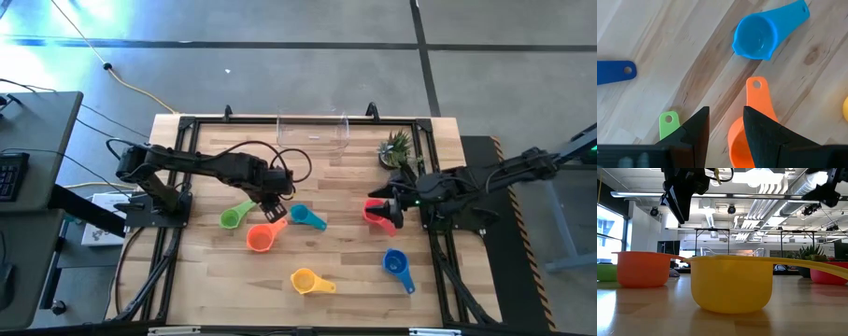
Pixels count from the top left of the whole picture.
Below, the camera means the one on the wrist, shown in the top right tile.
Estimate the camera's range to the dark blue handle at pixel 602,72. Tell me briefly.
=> About 21.8 centimeters.
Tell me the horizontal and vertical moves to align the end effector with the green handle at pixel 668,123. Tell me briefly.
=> Move 7.9 centimeters left and 7.3 centimeters down.
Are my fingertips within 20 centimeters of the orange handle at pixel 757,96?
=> yes
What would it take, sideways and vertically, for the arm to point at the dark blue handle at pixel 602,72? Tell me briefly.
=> The move is 17.1 centimeters left and 0.0 centimeters up.
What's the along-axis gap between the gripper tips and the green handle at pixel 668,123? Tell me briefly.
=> 10.1 centimeters along the approach axis.
